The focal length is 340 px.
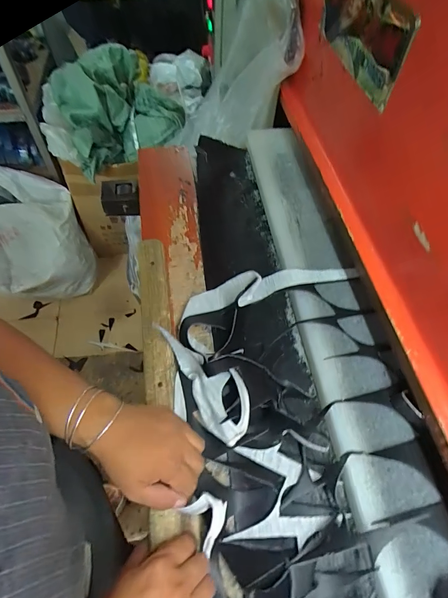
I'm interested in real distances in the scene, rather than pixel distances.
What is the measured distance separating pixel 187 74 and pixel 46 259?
35.69 inches

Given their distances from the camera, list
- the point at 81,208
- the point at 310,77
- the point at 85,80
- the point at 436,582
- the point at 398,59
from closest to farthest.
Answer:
the point at 436,582 < the point at 398,59 < the point at 310,77 < the point at 85,80 < the point at 81,208

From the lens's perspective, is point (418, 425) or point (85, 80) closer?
point (418, 425)

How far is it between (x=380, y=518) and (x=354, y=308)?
27.7cm

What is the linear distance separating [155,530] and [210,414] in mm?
129

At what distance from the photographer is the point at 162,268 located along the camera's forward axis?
51.9 centimetres

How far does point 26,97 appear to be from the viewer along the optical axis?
1.233m

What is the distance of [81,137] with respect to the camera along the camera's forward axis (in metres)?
1.127

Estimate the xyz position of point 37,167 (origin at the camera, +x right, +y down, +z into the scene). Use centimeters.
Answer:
(-78.0, -55.0, 141.7)

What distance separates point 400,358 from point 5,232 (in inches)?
58.71

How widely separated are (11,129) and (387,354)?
1541 mm

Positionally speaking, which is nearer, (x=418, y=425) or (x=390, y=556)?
(x=390, y=556)

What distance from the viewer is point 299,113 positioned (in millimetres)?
769

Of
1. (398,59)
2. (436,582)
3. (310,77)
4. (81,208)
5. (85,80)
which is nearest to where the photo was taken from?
(436,582)

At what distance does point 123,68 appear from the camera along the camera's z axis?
1.121 m

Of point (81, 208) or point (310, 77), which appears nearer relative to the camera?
point (310, 77)

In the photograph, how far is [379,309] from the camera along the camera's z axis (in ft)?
1.675

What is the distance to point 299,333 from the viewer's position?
51.6 cm

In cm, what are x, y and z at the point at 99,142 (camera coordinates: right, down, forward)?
(-43.1, -53.9, 116.8)

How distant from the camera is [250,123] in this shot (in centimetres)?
70.7

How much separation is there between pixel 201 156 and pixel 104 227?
0.944 metres

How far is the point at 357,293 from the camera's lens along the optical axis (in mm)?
536

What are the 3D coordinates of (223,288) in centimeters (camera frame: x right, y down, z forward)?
(0.0, -1.7, 54.6)
